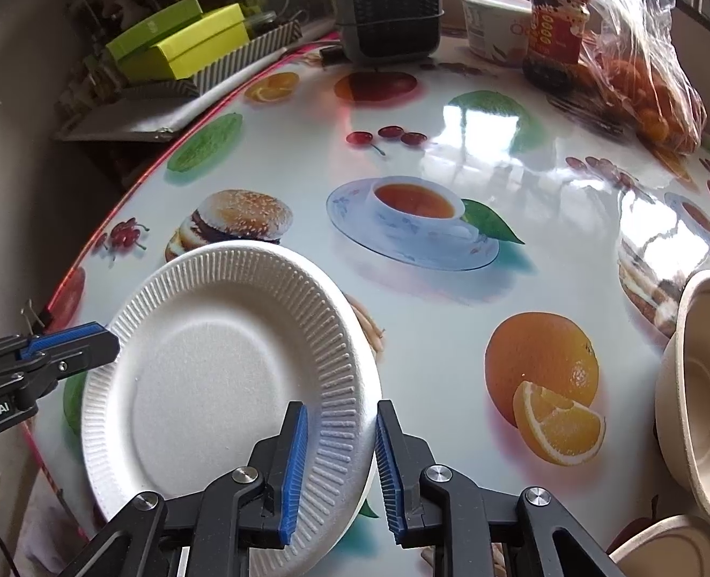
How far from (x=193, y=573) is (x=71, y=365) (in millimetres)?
139

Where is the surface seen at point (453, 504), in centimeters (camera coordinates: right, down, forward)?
(2.4, 4.9, 6.2)

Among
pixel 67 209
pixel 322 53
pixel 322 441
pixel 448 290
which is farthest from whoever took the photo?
pixel 67 209

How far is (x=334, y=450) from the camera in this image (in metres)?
0.107

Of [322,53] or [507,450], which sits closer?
[507,450]

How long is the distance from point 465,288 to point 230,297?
0.392 feet

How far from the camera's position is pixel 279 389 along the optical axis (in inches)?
5.23

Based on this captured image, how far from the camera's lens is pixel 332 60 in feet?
1.106

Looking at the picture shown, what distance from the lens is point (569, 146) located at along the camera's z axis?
0.218 m

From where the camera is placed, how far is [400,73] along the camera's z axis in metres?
0.300

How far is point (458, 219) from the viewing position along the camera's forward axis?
18.9cm

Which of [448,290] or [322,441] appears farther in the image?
[448,290]

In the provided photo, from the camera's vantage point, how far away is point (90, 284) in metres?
0.219

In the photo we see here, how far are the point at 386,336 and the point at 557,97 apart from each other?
0.324 metres

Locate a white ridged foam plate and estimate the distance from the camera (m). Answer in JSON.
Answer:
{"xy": [208, 368], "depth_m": 0.145}

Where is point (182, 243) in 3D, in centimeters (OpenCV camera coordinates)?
(-12.5, -3.6, 21.7)

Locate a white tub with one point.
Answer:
(492, 20)

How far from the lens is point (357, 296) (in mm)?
173

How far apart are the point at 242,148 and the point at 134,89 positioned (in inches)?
17.38
